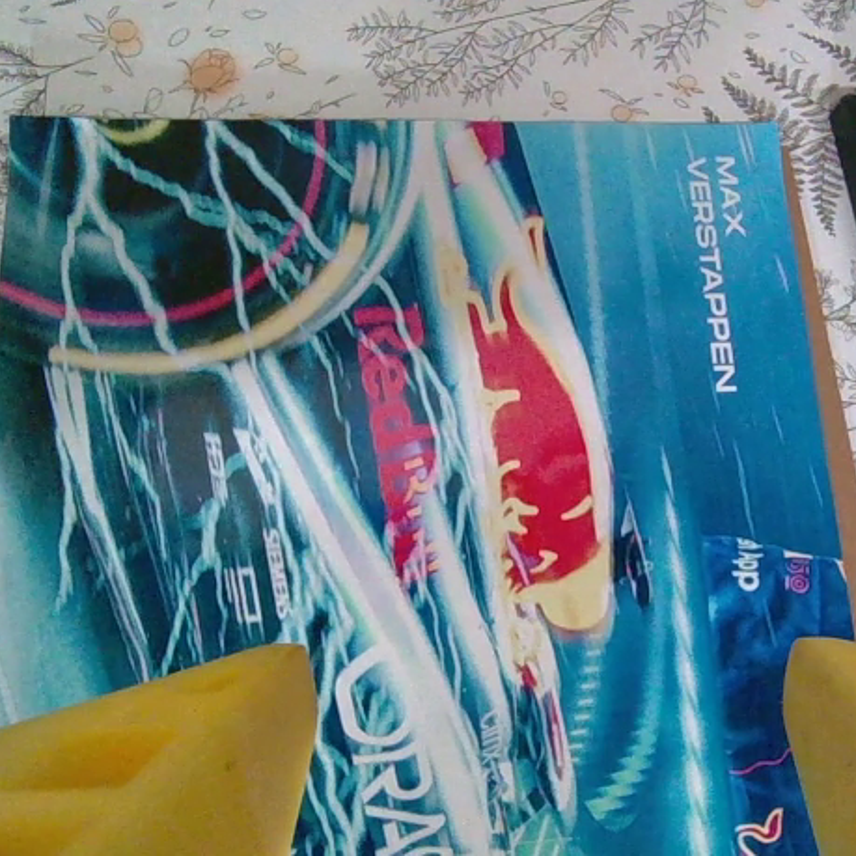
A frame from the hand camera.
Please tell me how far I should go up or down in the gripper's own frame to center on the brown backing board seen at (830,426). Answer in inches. It's 2.2 in down.
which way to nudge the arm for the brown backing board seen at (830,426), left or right Confirmed: right.
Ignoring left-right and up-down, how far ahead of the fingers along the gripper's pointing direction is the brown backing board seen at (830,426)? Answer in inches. Still 7.1 in.
